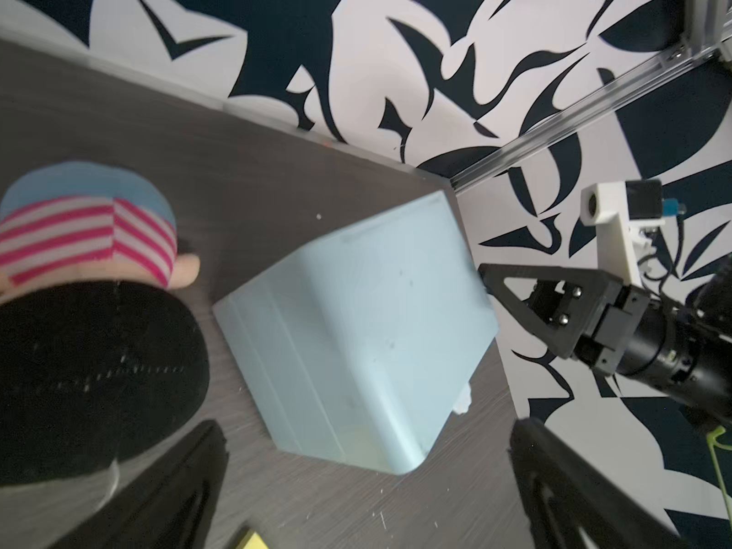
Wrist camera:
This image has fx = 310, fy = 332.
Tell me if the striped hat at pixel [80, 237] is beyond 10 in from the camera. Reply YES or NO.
NO
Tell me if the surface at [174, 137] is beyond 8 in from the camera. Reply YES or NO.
YES
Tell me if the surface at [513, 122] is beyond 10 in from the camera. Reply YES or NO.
YES
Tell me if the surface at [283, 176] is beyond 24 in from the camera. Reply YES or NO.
NO
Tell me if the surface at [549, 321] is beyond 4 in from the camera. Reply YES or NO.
YES
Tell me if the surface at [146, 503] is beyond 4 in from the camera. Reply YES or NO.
NO
